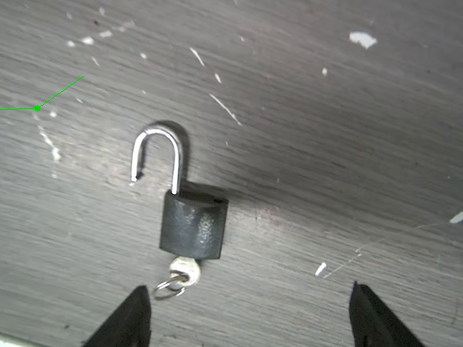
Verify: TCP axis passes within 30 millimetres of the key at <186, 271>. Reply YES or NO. NO.
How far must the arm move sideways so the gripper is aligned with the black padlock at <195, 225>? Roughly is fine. Estimate: 27 millimetres to the left.
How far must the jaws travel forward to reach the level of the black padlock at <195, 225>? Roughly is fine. 43 millimetres from the fingertips.
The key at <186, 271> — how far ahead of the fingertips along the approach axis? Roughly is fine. Roughly 41 millimetres.
